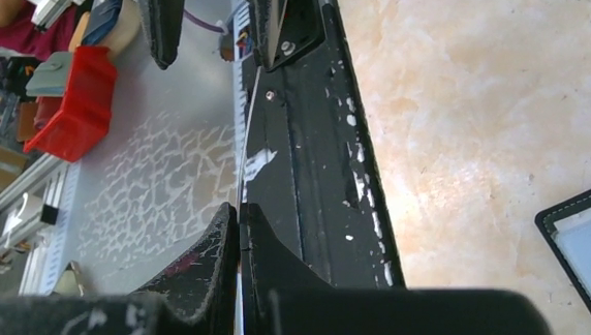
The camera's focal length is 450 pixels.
**Question:** the surface at [154, 41] or the surface at [150, 141] nearer to camera
**Answer:** Looking at the surface at [154, 41] and the surface at [150, 141], the camera sits closer to the surface at [154, 41].

**Question:** Identify the one closer to the camera: the surface at [359, 99] or the surface at [199, 63].
**Answer:** For the surface at [359, 99] versus the surface at [199, 63], closer to the camera is the surface at [359, 99].

**Question:** How far is it from the surface at [176, 300] over to the surface at [159, 255]? [centimeters]
**Answer:** The surface at [159, 255] lies at a distance from the surface at [176, 300] of about 39.6 cm.

**Question:** Can you tell me which is farther away, the surface at [176, 300] or the surface at [35, 133]?
**Answer:** Seen from the camera, of the surface at [176, 300] and the surface at [35, 133] the further one is the surface at [35, 133].

**Question:** What depth does the camera see the surface at [159, 255] at? [centimeters]
**Answer:** Seen from the camera, the surface at [159, 255] lies at a depth of 44.2 cm.

